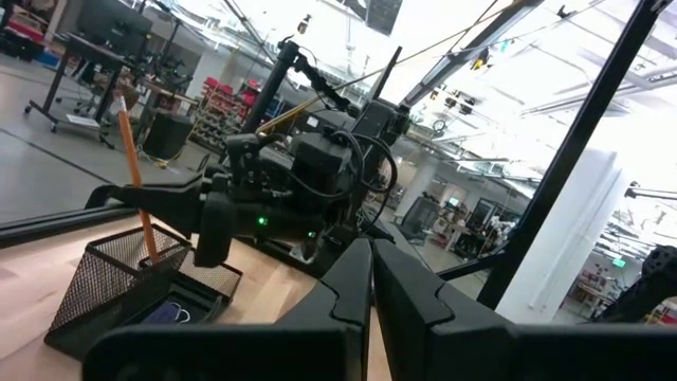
Would a move to the left bring the gripper in line with the organizer at [121, 287]? -> Yep.
Tell me the along-axis distance from the gripper's tips to the organizer at [121, 287]. Reply in plain English. -> Estimated 18.2 cm.
Camera frame question: should the TCP go up or down to point at the organizer at [121, 287]? Reply in plain English. -> Down, in its own frame.
